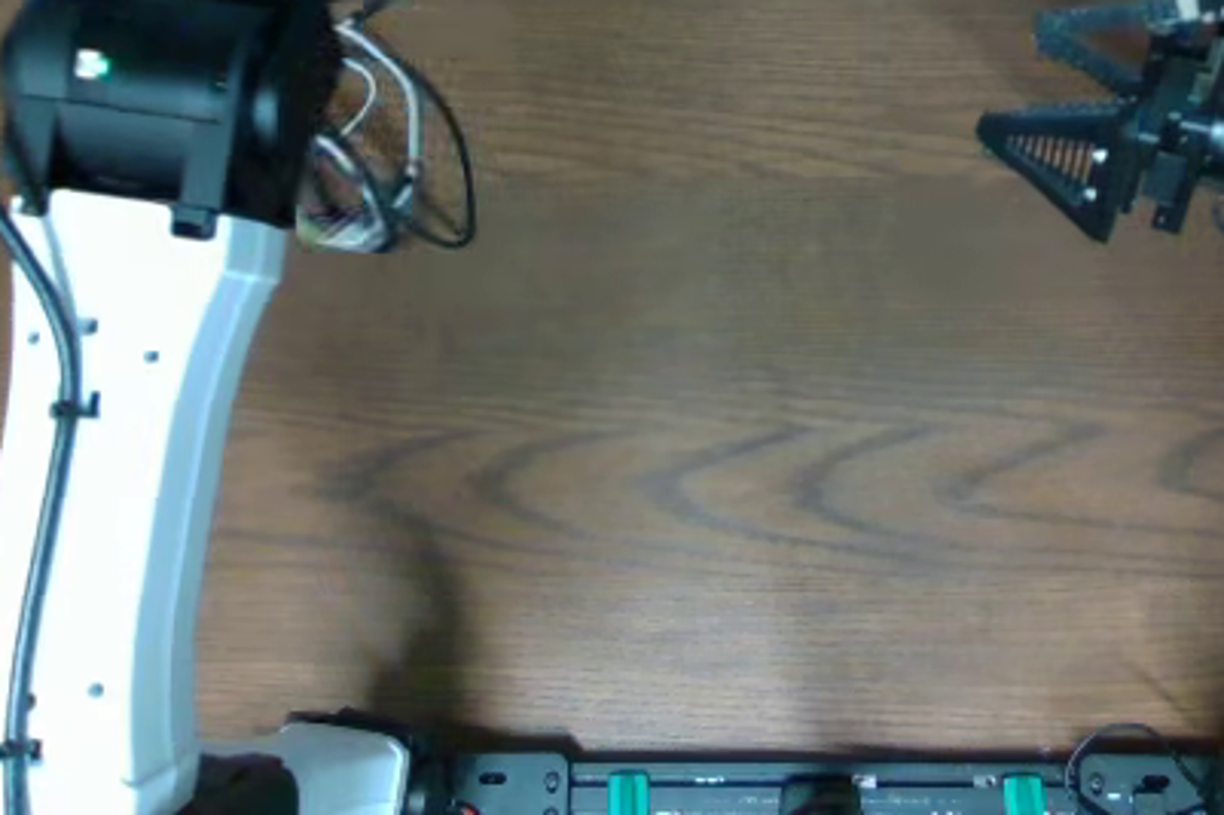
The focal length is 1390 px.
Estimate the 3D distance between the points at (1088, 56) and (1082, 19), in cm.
2.1
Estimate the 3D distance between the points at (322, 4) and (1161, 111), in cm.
36.8
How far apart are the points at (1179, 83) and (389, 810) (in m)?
0.507
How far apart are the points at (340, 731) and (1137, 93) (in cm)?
51.9
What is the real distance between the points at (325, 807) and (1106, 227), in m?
0.430
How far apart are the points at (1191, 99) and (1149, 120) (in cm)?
2.9
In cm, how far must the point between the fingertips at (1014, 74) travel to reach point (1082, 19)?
5.3
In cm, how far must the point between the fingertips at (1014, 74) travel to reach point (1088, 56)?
5.6
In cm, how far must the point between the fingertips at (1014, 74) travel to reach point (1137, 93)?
7.7
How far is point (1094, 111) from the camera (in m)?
0.624
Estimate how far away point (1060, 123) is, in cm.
63.2
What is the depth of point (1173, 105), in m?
0.616
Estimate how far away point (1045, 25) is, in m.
0.727
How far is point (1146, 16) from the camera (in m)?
0.701
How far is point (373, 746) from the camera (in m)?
0.667
